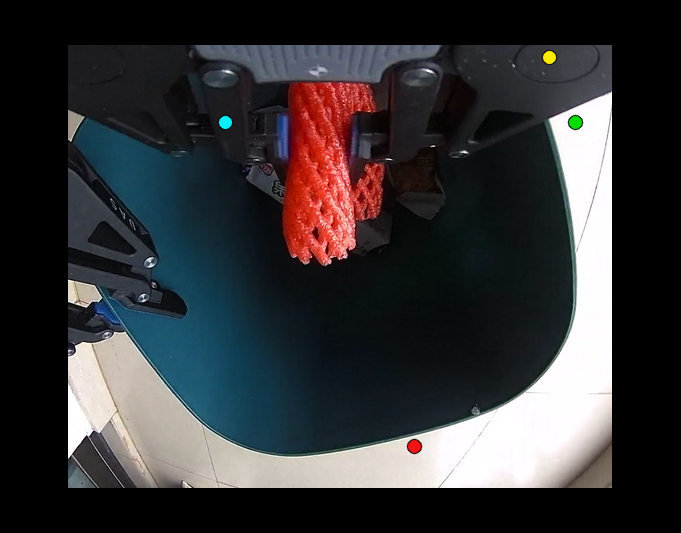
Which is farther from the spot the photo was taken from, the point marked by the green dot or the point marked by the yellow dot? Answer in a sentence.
Ranking the point marked by the green dot and the point marked by the yellow dot by depth, the farther comes out as the point marked by the green dot.
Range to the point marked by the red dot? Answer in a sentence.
The depth at the point marked by the red dot is 578 mm.
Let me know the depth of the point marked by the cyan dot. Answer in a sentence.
Seen from the camera, the point marked by the cyan dot lies at a depth of 75 mm.
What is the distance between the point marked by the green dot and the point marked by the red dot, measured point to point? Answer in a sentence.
The Euclidean distance from the point marked by the green dot to the point marked by the red dot measures 601 mm.
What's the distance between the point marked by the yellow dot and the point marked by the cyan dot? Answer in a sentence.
Between the point marked by the yellow dot and the point marked by the cyan dot, the distance is 75 mm.
